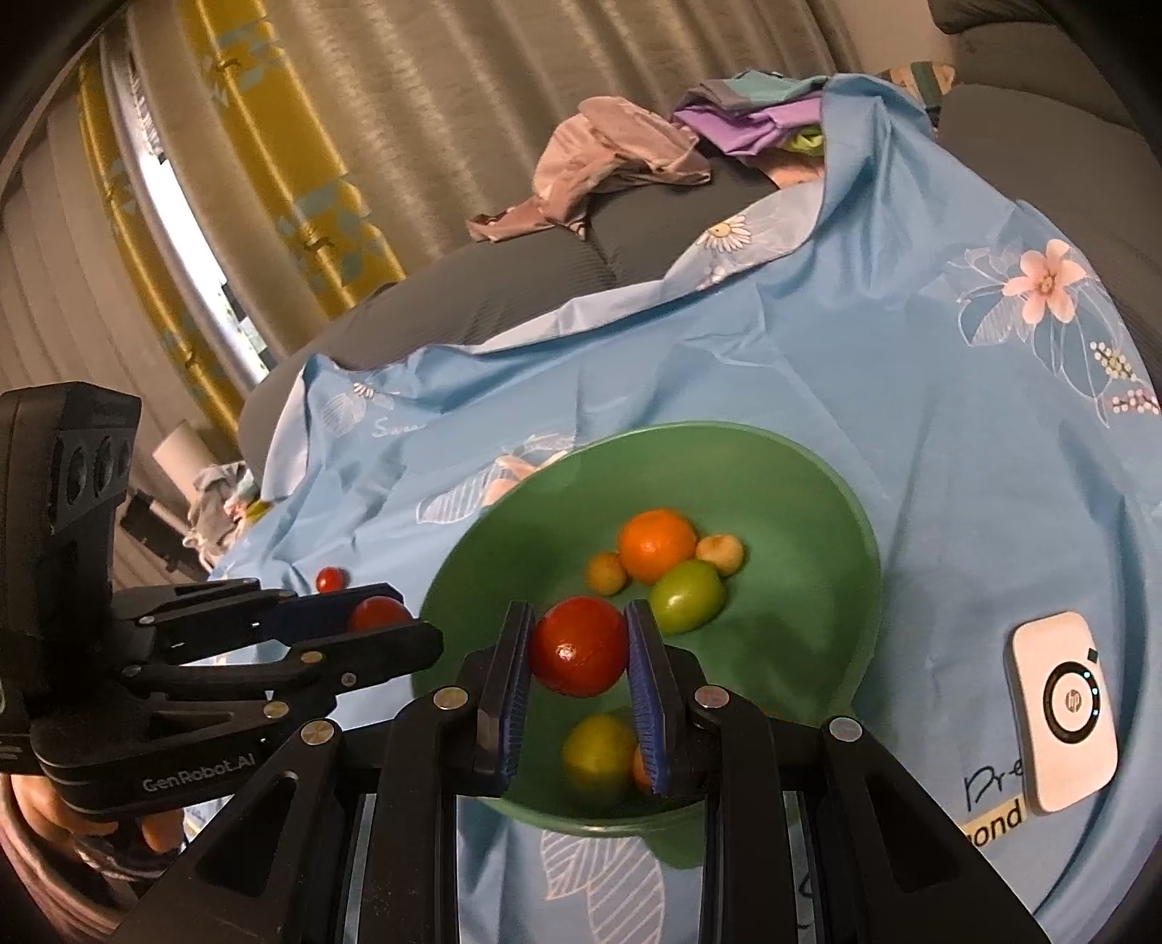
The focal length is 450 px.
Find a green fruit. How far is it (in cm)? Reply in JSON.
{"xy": [688, 597], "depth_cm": 21.3}
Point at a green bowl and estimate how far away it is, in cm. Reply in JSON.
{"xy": [792, 640], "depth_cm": 19.2}
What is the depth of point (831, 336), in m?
0.382
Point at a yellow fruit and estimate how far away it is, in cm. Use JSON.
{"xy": [724, 552], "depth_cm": 23.2}
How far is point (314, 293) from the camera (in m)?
0.945
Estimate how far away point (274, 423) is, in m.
0.671
